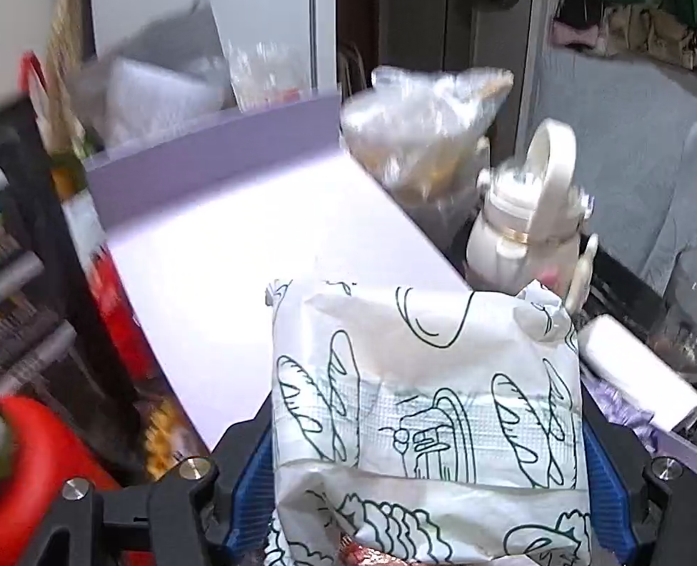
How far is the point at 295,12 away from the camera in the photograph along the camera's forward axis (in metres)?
0.76

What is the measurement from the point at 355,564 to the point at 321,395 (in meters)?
0.17

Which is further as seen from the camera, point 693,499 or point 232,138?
point 232,138

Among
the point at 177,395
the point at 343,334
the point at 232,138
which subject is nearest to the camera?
the point at 343,334

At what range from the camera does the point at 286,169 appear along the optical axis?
0.36 metres

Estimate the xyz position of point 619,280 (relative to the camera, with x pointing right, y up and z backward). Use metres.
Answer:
(0.315, 0.001, -0.444)

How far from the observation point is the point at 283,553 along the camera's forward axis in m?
0.07

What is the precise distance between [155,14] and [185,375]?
0.76 m

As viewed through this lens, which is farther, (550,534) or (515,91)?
(515,91)

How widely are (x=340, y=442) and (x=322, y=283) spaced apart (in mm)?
36

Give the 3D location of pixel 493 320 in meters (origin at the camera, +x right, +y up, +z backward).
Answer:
(0.031, -0.009, -0.092)

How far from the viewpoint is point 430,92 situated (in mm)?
393

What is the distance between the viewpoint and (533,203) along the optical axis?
29.0 centimetres

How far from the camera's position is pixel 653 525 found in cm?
5.5

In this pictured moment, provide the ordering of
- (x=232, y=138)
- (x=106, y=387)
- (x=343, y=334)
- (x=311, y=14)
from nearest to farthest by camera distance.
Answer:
(x=343, y=334)
(x=106, y=387)
(x=232, y=138)
(x=311, y=14)

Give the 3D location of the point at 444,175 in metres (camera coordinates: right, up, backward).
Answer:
(0.092, 0.105, -0.409)

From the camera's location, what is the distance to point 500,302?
0.312 ft

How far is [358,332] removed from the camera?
9.3cm

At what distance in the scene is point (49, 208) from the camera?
21.1 centimetres

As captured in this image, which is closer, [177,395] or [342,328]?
[342,328]

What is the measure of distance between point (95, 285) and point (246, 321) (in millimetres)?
176

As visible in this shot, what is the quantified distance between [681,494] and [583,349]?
1.071ft

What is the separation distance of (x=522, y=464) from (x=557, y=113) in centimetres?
92.0
